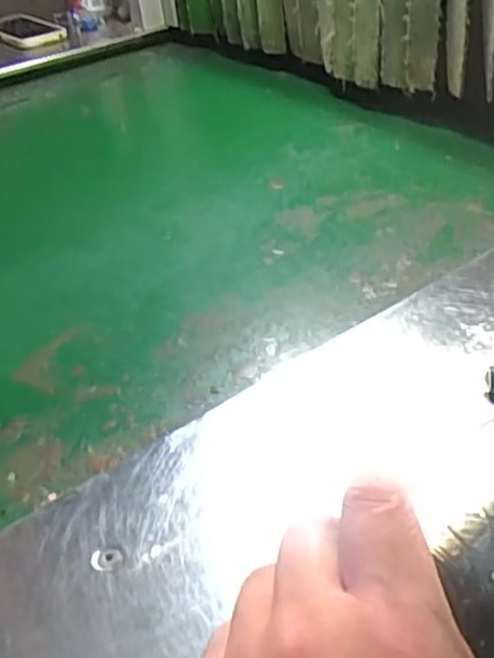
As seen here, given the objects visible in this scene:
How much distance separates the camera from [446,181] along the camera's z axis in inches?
30.35

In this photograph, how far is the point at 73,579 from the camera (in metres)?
0.376

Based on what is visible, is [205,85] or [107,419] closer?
[107,419]

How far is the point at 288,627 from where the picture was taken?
193mm

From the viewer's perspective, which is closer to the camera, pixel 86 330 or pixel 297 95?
pixel 86 330

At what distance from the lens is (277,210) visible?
2.427 ft

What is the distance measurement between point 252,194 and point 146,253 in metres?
0.144

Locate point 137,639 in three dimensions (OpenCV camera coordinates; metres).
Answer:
(-0.051, 0.145, 0.345)

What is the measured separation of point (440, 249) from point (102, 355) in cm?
31.3

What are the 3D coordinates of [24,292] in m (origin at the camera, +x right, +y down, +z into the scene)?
(-0.197, -0.032, 0.671)

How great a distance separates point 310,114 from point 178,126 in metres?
0.189

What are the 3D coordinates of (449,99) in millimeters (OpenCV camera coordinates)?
(234, -265, 836)

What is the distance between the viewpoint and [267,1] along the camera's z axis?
1042mm

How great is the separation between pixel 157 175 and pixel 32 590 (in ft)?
1.916

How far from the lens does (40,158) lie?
955mm

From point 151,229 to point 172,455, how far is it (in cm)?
34.8

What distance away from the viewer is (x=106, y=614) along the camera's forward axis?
35.8 centimetres

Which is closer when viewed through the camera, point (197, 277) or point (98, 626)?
point (98, 626)

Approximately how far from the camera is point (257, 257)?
0.676m

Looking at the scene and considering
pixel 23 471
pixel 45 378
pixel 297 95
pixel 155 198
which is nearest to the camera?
pixel 23 471

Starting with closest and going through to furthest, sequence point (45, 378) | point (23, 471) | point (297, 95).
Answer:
point (23, 471) < point (45, 378) < point (297, 95)

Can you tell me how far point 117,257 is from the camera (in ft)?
2.280

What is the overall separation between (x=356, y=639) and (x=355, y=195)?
2.057ft
